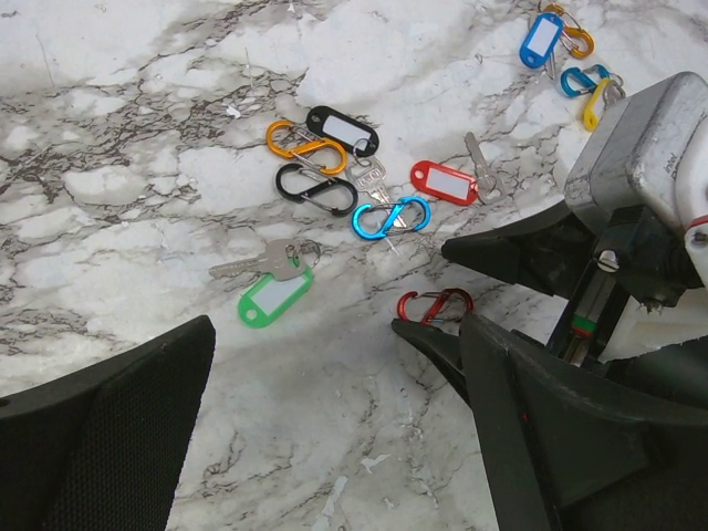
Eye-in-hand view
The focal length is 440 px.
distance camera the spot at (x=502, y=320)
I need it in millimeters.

288 millimeters

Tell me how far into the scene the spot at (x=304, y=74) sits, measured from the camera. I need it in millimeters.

279 millimeters

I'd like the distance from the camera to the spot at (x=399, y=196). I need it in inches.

11.1 inches

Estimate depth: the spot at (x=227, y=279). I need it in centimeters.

24.5 centimeters

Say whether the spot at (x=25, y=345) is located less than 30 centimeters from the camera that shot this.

Yes

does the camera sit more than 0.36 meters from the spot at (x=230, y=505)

No

